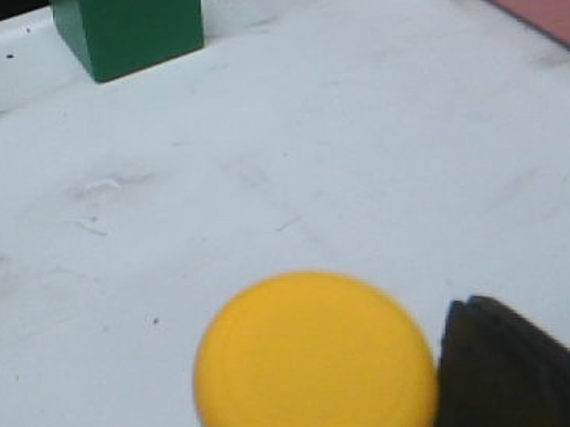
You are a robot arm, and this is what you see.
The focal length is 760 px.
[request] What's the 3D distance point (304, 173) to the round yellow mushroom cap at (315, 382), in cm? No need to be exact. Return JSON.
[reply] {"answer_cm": 15}
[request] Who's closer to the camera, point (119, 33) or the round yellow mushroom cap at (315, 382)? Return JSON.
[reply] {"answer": "round yellow mushroom cap at (315, 382)"}
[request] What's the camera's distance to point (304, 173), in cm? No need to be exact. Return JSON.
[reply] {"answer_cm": 26}
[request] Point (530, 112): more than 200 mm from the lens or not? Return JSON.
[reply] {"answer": true}
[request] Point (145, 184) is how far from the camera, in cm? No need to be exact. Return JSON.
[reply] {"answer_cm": 26}
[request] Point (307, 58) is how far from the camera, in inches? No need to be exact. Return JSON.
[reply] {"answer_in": 12}
